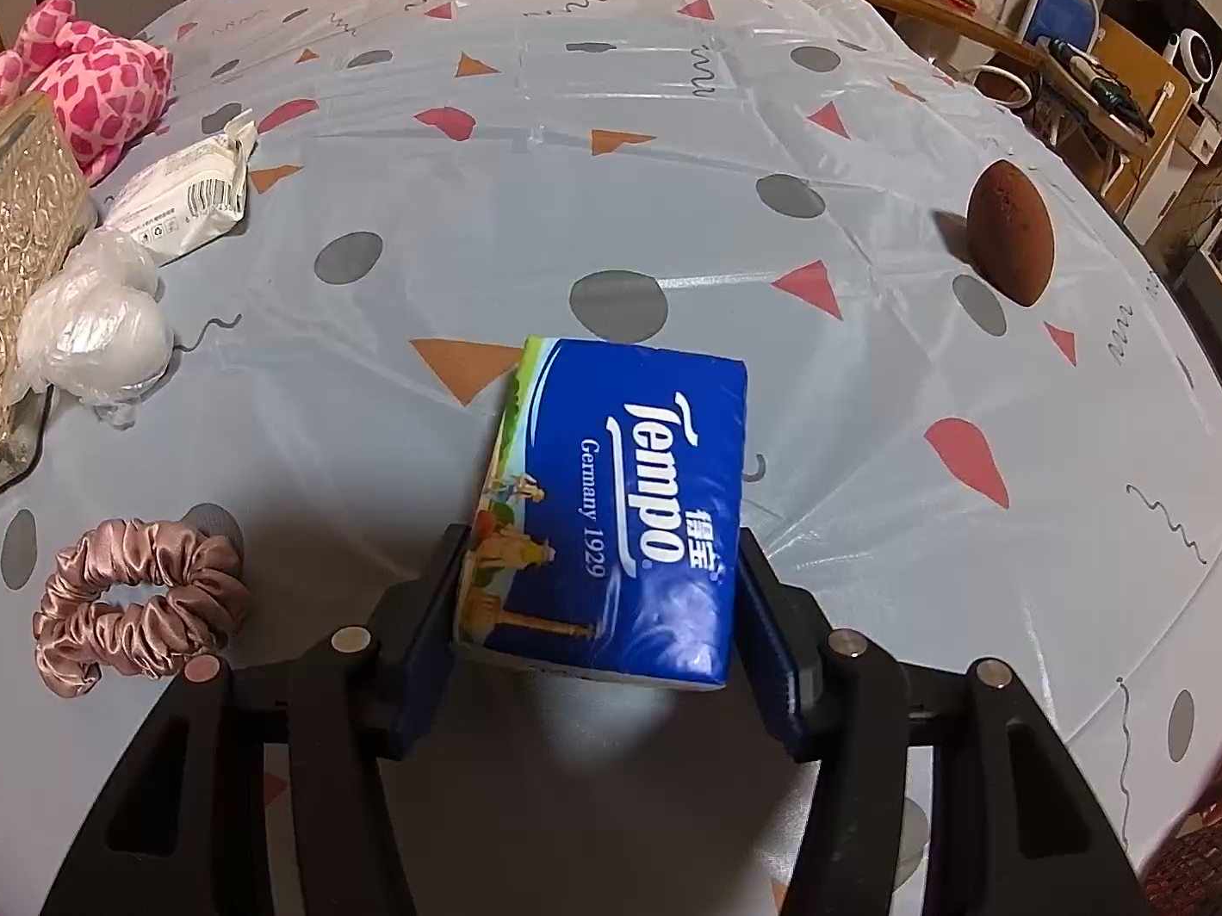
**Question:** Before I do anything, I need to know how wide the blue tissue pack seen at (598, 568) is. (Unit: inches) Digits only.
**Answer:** 2.0

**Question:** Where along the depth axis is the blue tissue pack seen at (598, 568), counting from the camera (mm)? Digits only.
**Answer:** 94

